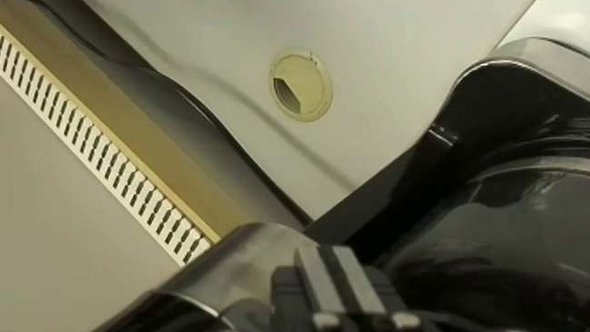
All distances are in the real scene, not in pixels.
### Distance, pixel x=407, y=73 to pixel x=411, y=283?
approximately 33.1cm

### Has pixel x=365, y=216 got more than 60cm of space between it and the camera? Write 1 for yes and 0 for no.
0

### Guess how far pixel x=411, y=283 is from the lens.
approximately 28.7cm

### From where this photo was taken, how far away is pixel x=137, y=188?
approximately 63.2cm

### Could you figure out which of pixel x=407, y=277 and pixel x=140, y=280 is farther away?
pixel x=140, y=280

